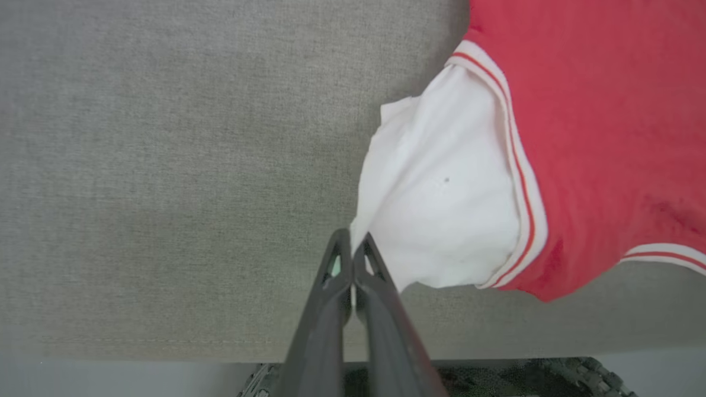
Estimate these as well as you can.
Operator: What's the camera depth reading for the point at (199, 92) (cm)? No need to be exact.
Robot: 16 centimeters
Operator: Please compute the straight-line distance between the point at (446, 128) and the point at (199, 92). Report lengths in cm. No need to be exact.
Robot: 14 centimeters
Operator: Next, the distance between the point at (641, 5) and the point at (88, 344). Report lengths in cm. No need to be exact.
Robot: 41 centimeters
Operator: How far is the point at (126, 155) from where the picture was taken (cm)? No need to be exact.
Robot: 16 centimeters
Operator: How far is the point at (201, 143) from where the picture was taken (cm)? No need to be exact.
Robot: 16 centimeters
Operator: Is the point at (446, 128) less than 20 centimeters out from the lens?
Robot: yes
Operator: The point at (641, 5) is less than 8 centimeters from camera, true?
Robot: no
Operator: what depth is the point at (172, 219) at
Report lengths in cm. No need to be exact.
Robot: 16 centimeters
